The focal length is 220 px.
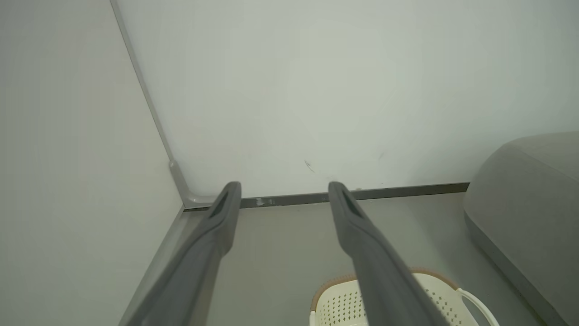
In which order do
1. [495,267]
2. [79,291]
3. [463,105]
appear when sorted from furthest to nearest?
1. [463,105]
2. [495,267]
3. [79,291]

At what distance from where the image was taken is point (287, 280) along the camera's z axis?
2.101ft

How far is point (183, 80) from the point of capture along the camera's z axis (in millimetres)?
701

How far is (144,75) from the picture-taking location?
27.25 inches

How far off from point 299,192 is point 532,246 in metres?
0.665

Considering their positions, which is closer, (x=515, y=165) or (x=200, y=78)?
(x=515, y=165)

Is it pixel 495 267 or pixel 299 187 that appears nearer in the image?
pixel 495 267

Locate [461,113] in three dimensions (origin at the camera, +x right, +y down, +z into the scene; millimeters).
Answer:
(589, -153, 741)

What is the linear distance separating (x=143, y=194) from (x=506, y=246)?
96.4cm

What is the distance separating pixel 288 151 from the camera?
2.674ft

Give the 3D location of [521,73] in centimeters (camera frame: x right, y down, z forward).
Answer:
(74.7, -27.3, 67.2)

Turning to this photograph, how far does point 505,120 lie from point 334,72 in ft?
2.100

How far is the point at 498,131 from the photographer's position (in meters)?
0.771

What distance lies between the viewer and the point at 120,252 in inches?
21.07

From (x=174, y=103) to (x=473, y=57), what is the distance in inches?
37.77

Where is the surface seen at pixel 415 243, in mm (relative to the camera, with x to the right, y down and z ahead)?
(405, 275, 705)

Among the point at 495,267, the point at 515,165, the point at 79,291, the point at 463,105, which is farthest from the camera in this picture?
the point at 463,105

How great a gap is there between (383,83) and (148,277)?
0.909 m

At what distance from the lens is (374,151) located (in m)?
0.814

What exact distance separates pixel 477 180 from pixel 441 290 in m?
0.337

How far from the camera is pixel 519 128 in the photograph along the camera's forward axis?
76.5cm

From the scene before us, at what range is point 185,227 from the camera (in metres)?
0.828
